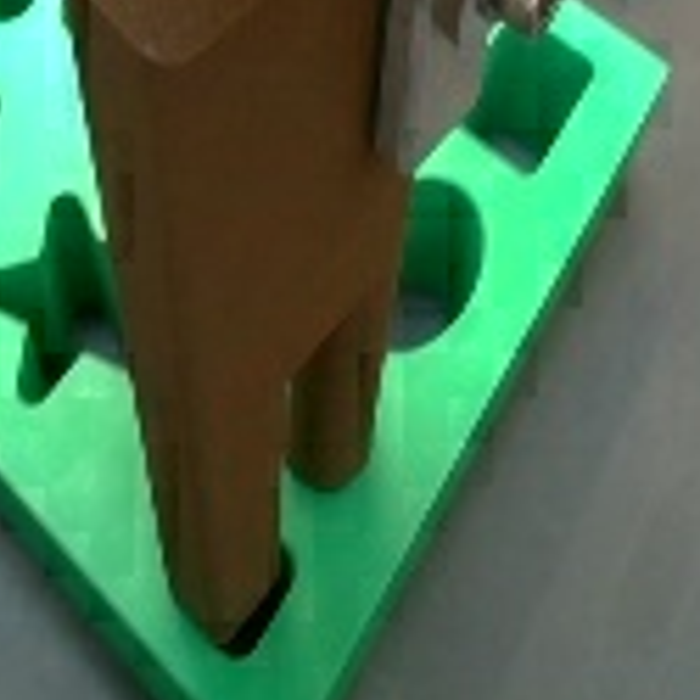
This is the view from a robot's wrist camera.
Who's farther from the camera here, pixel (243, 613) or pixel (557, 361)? Pixel (557, 361) is further.
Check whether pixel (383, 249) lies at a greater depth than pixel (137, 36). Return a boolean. true
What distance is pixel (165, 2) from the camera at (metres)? Approximately 0.108 m.
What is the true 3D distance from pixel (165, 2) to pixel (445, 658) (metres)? Best guess: 0.209 m.
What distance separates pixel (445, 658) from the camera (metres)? 0.282 m.
